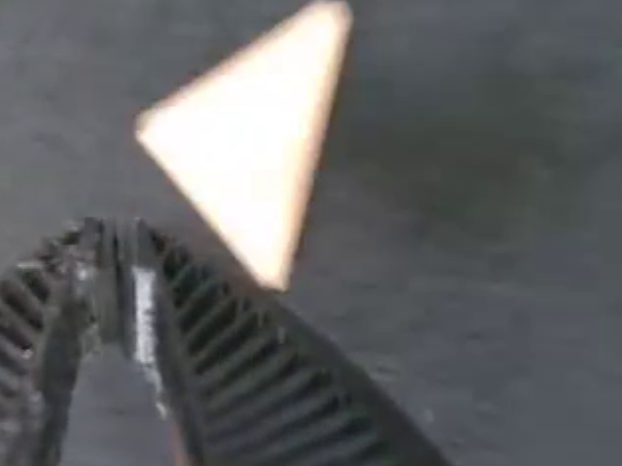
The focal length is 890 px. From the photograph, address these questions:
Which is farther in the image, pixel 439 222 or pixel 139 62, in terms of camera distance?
pixel 439 222

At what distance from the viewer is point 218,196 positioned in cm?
14.7

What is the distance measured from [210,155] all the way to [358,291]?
0.037m

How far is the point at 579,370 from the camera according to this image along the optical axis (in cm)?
17.4

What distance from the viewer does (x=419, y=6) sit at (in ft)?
0.434

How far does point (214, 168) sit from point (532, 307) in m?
0.061

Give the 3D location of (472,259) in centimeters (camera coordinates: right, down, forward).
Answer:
(2.7, 0.4, 15.9)

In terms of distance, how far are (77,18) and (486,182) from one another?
0.070m

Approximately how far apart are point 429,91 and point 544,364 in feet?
0.196

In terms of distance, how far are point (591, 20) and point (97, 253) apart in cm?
7.9

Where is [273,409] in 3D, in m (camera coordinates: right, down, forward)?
(-0.004, 0.018, 0.097)

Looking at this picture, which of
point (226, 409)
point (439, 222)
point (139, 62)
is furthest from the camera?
point (439, 222)

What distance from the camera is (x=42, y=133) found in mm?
138

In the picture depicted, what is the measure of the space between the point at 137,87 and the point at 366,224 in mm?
45

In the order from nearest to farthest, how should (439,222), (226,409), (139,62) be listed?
(226,409), (139,62), (439,222)

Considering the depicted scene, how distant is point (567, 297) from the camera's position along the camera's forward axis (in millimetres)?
165

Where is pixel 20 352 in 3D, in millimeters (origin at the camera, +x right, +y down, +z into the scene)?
(-33, 14, 100)

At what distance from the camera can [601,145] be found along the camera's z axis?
0.487 ft

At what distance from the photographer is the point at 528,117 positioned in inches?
5.68

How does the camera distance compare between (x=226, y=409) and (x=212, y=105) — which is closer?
(x=226, y=409)

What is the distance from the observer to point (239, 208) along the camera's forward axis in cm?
14.9

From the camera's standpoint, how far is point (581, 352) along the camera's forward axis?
0.172m

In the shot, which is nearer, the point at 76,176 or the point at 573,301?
the point at 76,176
